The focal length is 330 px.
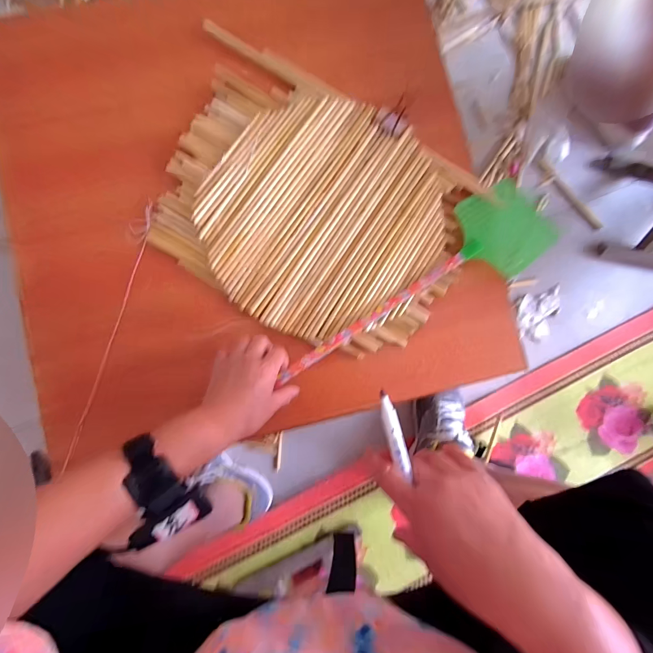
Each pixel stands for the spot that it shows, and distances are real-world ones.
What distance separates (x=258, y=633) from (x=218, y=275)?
383mm

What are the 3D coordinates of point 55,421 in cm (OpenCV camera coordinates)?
(-38.3, 13.3, 46.3)

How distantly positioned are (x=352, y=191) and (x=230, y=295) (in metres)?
0.233

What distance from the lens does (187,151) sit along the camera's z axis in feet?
1.564

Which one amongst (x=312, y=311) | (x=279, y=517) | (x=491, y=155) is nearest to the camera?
(x=312, y=311)

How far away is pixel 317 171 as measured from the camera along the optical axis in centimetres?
47.9

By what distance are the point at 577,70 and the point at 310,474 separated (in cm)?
106.2

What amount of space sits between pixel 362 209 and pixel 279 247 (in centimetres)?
13.4

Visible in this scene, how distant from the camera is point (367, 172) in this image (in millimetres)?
485

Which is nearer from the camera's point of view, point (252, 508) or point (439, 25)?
point (252, 508)

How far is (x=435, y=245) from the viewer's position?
481 mm

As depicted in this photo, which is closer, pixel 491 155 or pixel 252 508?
pixel 252 508

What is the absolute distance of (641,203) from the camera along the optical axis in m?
0.781

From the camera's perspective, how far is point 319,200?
479 mm

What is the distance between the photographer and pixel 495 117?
75.9 centimetres

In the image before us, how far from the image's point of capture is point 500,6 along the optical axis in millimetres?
790

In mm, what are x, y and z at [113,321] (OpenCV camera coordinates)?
(-305, -8, 471)

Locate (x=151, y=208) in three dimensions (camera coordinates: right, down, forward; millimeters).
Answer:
(-256, -173, 480)

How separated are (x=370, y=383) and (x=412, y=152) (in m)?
0.349

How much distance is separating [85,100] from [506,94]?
853 millimetres

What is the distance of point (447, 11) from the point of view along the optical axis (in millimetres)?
790

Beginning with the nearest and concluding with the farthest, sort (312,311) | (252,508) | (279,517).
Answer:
(312,311), (252,508), (279,517)

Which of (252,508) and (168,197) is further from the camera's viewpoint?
(252,508)
